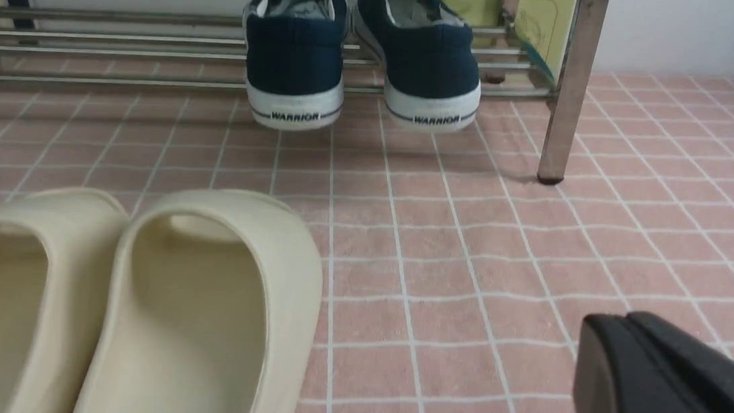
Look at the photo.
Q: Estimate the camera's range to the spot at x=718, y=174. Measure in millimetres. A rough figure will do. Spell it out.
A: five hundred forty-six millimetres
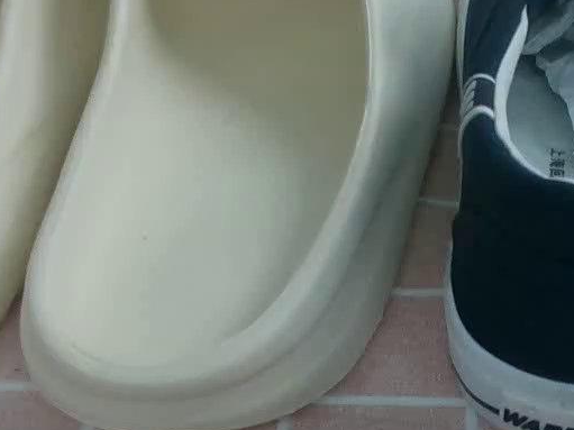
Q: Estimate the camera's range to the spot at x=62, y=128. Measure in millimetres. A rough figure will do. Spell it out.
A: three hundred twenty-nine millimetres
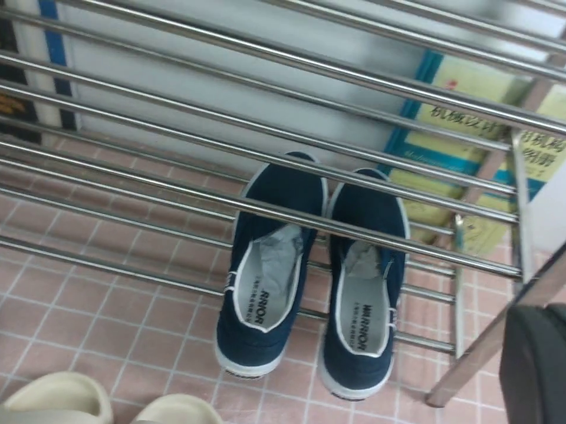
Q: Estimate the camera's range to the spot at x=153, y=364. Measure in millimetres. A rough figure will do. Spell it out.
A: five hundred sixty-nine millimetres
